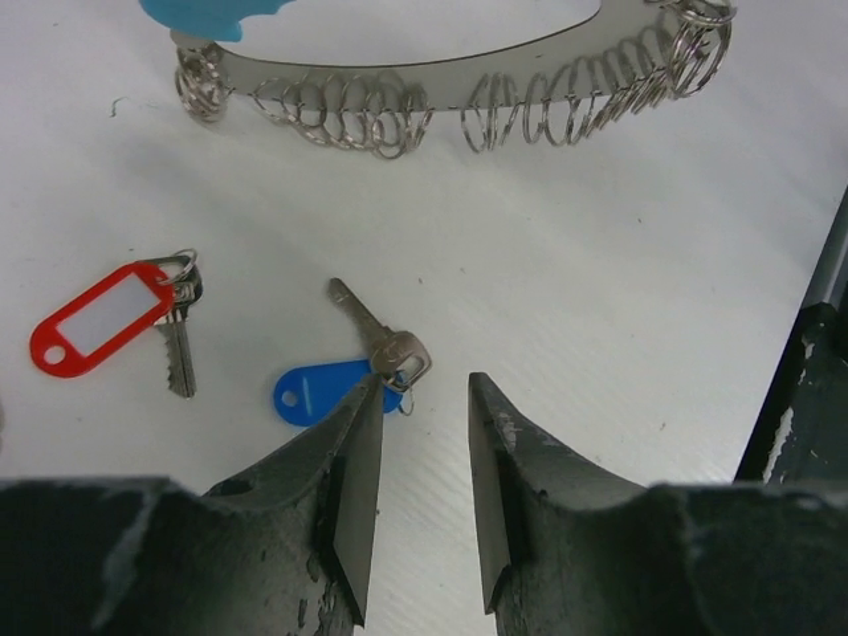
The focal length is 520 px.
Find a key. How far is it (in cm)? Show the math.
Pixel: (375, 338)
Edges: (327, 287), (419, 378)
Size in the image = √((419 - 327)² + (378 - 287)²) = 129 px
Actual size ≈ 5.1 cm
Distance from the camera = focal length × actual size / size in the image = 520 × 5.1 / 129 = 20.6 cm
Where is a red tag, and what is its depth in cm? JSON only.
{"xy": [100, 318], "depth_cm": 17.3}
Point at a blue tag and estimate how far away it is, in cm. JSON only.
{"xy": [308, 394], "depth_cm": 18.7}
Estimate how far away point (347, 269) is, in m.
0.209
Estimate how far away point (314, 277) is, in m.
0.204
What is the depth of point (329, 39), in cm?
24.0
